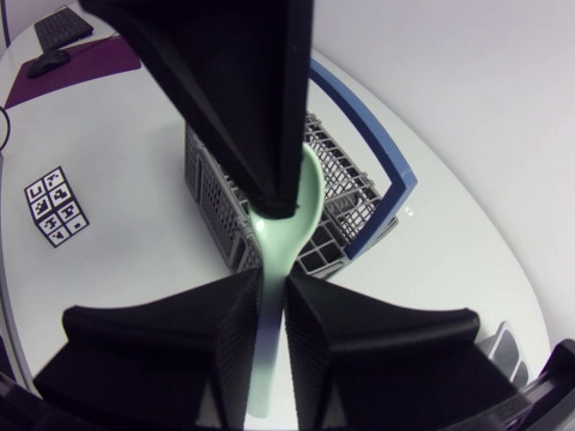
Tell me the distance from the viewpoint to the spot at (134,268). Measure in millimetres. 273 millimetres
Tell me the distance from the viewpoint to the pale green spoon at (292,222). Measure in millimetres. 91 millimetres
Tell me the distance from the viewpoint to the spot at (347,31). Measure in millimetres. 659 millimetres
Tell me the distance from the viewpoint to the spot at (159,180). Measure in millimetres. 345 millimetres
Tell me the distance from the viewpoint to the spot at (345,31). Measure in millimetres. 663 millimetres
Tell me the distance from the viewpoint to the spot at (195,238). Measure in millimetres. 318 millimetres
